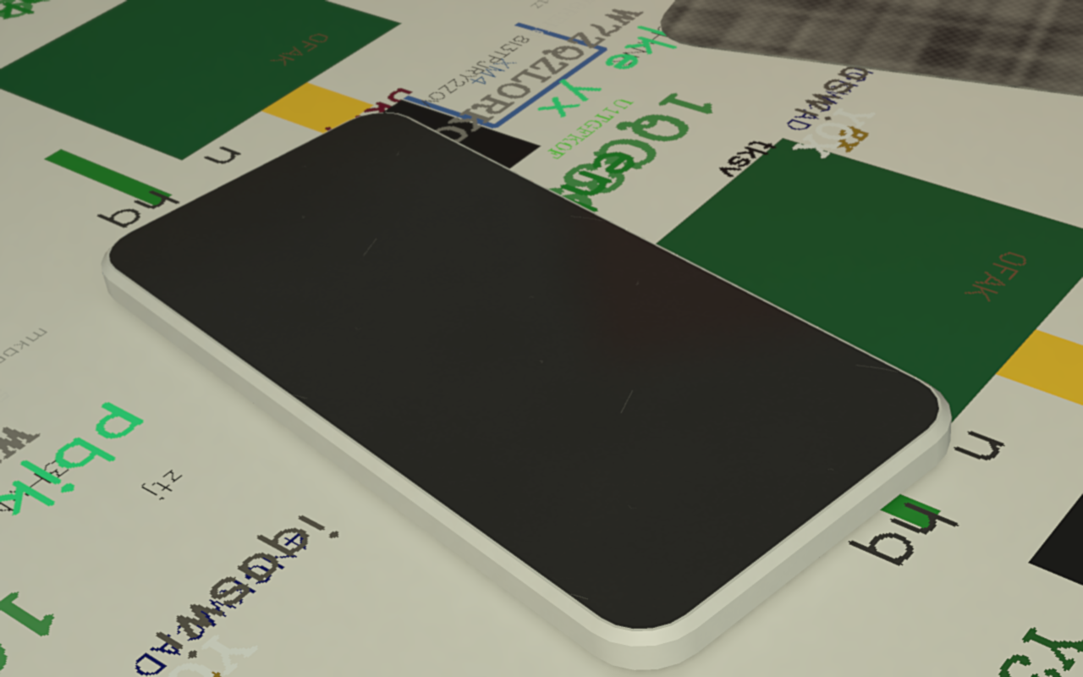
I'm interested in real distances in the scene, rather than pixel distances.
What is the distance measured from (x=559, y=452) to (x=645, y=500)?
0.062 ft

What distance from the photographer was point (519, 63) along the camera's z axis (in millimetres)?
417

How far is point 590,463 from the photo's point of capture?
0.290 meters

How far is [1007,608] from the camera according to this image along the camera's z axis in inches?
10.53

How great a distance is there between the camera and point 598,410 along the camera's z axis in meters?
0.301

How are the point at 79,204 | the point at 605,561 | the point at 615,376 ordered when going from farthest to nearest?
the point at 79,204 → the point at 615,376 → the point at 605,561

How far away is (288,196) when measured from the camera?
36.5cm

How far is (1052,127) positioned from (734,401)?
0.117m

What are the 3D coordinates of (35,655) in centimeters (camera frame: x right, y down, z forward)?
(-7.9, 4.9, 28.0)

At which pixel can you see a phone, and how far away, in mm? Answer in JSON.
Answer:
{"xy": [533, 381], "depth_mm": 309}

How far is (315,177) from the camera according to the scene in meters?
0.370

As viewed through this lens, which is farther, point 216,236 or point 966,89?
point 966,89

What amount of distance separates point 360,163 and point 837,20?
12.1cm

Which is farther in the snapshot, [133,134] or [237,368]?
[133,134]

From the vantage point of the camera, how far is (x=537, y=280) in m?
0.332

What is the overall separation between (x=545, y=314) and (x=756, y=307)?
0.038 meters

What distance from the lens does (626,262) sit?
1.096 ft

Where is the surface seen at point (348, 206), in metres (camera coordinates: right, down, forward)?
(-0.038, -0.026, 0.359)
